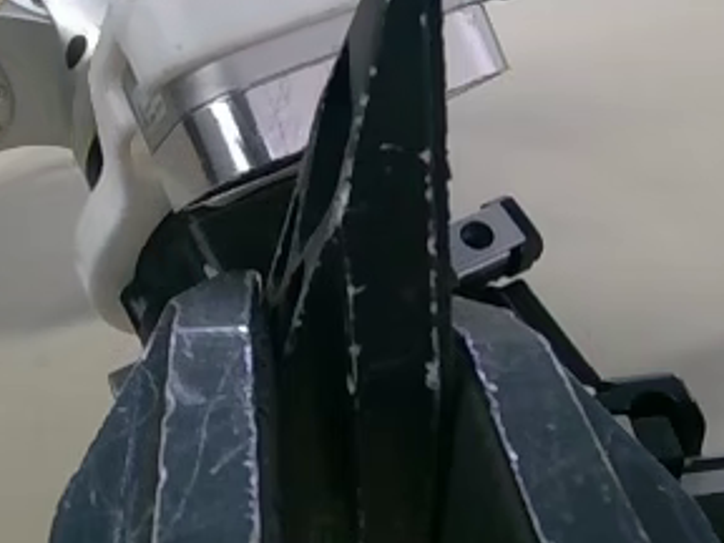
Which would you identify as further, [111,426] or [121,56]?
[121,56]

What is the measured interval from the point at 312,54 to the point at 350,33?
0.163 ft

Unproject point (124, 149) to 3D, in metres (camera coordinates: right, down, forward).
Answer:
(-0.037, -0.019, 0.149)

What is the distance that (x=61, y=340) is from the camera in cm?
23.4

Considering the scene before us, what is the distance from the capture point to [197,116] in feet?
0.409

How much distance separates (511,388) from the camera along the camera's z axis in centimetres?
7.3

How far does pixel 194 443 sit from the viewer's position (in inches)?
2.54

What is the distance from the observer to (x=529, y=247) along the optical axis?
16.3cm

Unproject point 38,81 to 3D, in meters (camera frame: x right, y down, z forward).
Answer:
(-0.068, -0.040, 0.202)

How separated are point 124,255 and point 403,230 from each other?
102 mm

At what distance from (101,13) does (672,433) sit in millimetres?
128

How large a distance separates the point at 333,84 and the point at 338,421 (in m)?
0.027

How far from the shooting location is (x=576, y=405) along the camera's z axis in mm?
73

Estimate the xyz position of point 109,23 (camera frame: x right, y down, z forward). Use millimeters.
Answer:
(-35, -34, 131)

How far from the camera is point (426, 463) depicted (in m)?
0.075

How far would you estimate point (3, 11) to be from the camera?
0.189 m

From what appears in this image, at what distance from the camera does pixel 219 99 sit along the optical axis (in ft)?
0.404

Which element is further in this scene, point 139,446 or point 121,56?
point 121,56
